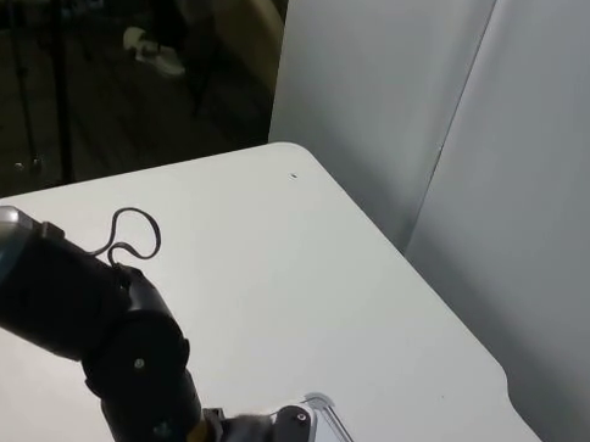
As seen in the photo, which lies farther from the camera: point <246, 44> or point <361, 151>? Use a full sentence. -> From the camera's viewpoint, the farther of point <246, 44> and point <361, 151> is point <246, 44>.
Checking: how far is point <71, 82> from my camera right now? Use a full sentence. -> The distance from the camera to point <71, 82> is 2.69 metres.
How far from the camera would you say point <318, 154> is? Use a full sentence. -> The scene depth at point <318, 154> is 1.22 metres.
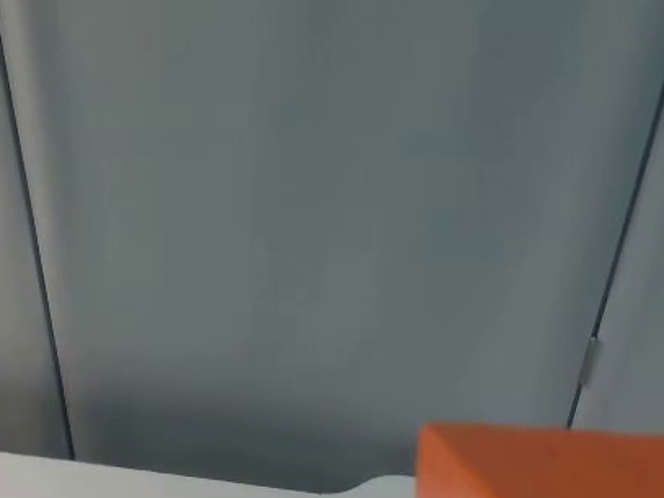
As seen in the photo, which lies farther from the camera: point <477, 20> or point <41, 131>? Use a full sentence. -> From the camera's viewpoint, the farther of point <477, 20> and point <41, 131> is point <41, 131>.
Checking: how far is point <333, 48> from my camera right now? Use a full sentence. -> The distance from the camera to point <333, 48> is 0.59 metres.
How far from the camera would you say point <496, 232> is? Use a full sentence. -> The scene depth at point <496, 232> is 0.65 metres.
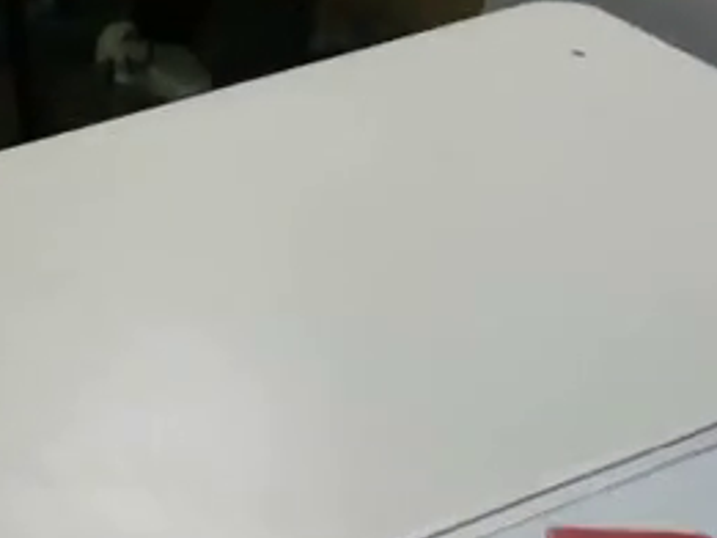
Checking: how far is point <383, 157> from my camera right now? Use a full sentence. -> The distance from the camera to point <383, 157> is 0.95 metres.
How far from the camera would you say point <298, 91> is? Use a full sentence. -> The scene depth at point <298, 91> is 1.03 metres.
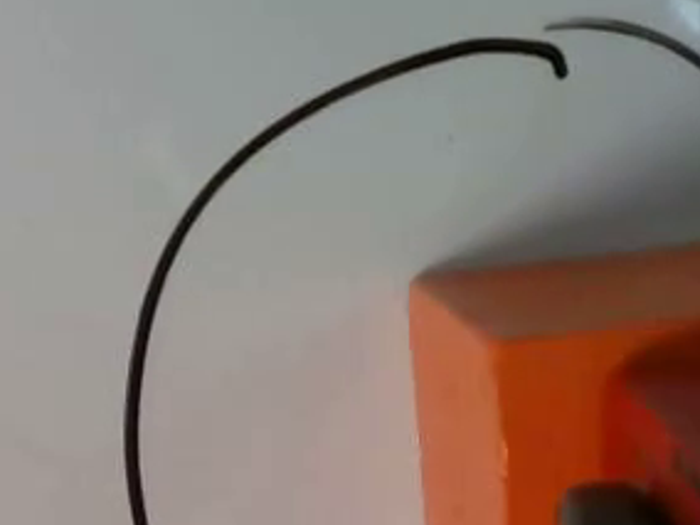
Checking: how far is point <38, 240> from my camera right now? Use a full sentence. -> The distance from the camera to point <38, 240> is 0.19 metres.
How far from the camera would you say point <516, 496> is? Use a full sentence. -> The scene depth at point <516, 496> is 0.14 metres.
